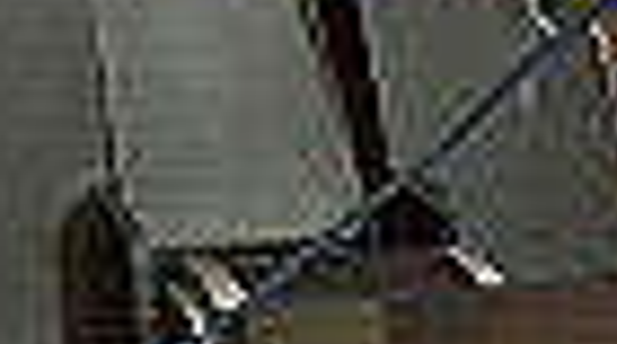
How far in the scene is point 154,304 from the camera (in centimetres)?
37.8

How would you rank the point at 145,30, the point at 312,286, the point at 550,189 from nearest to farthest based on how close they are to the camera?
the point at 312,286 → the point at 145,30 → the point at 550,189

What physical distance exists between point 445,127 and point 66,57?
0.267 metres

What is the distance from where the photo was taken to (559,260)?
611 millimetres

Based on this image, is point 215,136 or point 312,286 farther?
point 215,136

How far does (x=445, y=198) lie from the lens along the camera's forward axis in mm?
554

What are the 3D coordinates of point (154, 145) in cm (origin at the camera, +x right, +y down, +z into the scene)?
(-9.5, -1.6, 48.5)

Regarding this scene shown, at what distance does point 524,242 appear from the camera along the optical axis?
594 millimetres

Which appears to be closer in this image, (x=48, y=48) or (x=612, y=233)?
(x=48, y=48)

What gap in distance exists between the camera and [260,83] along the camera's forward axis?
541mm

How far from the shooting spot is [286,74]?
1.819ft

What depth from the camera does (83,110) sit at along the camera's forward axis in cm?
43.5

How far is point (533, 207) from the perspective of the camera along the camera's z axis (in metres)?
0.607

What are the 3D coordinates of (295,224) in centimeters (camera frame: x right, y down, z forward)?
(-1.0, 3.5, 52.2)

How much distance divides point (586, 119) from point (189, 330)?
409 millimetres

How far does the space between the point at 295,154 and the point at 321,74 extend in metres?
0.067

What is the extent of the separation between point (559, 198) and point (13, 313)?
1.347 feet

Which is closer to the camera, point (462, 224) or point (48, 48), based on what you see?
point (48, 48)

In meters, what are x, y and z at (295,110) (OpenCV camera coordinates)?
(-0.011, -0.041, 0.549)

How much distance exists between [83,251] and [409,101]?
255mm

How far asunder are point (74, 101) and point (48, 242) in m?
0.083

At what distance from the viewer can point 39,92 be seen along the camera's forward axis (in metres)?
0.426

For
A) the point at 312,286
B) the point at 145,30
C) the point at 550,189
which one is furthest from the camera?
the point at 550,189
